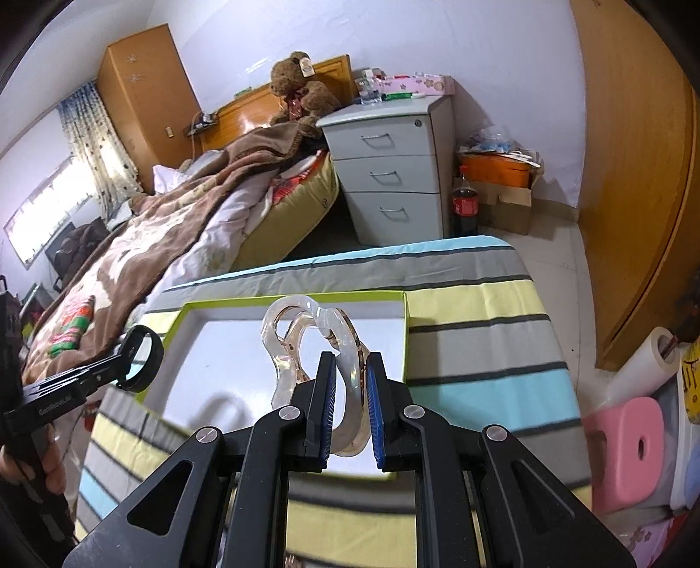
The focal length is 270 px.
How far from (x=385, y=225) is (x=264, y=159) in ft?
1.759

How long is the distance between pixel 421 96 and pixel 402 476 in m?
1.095

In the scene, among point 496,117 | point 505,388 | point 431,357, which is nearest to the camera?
point 505,388

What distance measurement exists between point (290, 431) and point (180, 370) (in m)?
0.279

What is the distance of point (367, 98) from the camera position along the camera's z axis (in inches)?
33.18

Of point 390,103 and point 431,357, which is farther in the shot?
point 390,103

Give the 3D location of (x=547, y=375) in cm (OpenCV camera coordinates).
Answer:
(16.0, 6.6, 16.5)

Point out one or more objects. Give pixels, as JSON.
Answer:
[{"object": "clear clip", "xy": [306, 349]}]

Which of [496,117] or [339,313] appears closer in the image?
[339,313]

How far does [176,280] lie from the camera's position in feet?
1.816

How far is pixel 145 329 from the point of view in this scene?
0.194 m

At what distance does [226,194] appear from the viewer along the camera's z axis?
0.731 metres

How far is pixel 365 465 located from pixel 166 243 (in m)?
0.915

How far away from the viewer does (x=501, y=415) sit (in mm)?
160

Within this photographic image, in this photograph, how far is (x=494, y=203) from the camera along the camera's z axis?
91.1 centimetres

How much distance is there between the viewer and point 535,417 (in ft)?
0.485

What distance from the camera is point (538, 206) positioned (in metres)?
1.007

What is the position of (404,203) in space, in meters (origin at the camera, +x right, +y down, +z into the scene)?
(0.202, -0.325, 0.927)
